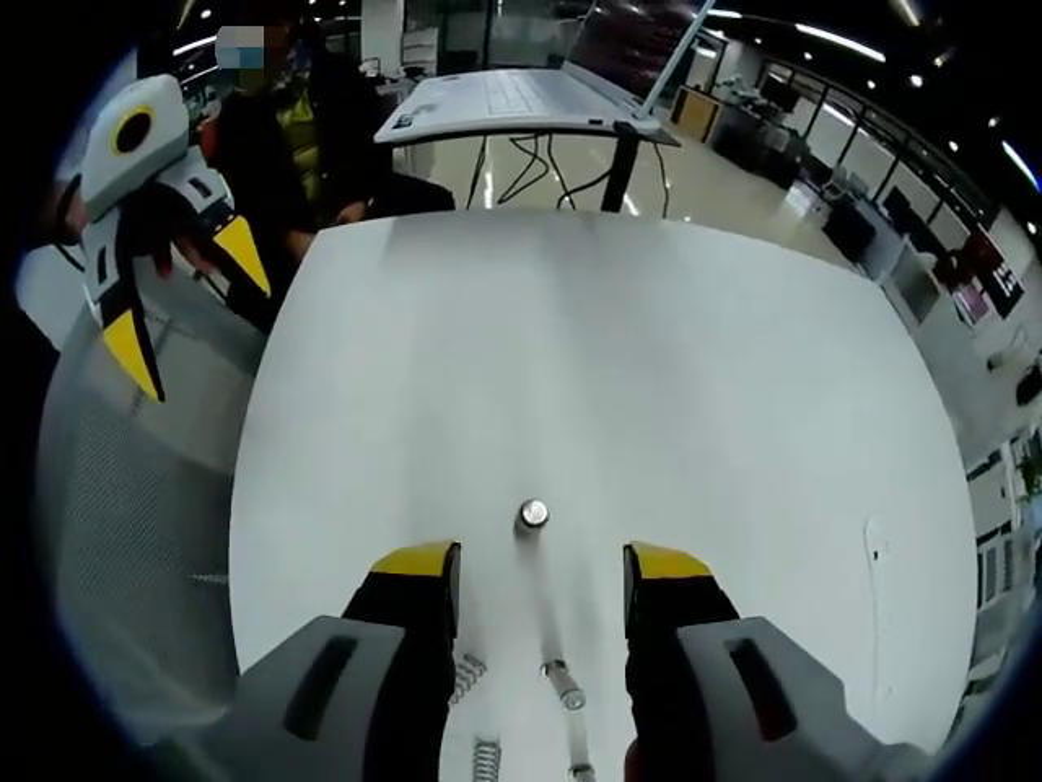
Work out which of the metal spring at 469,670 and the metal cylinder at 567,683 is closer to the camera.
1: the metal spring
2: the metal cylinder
2
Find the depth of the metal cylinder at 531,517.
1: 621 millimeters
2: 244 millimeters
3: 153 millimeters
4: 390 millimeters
3
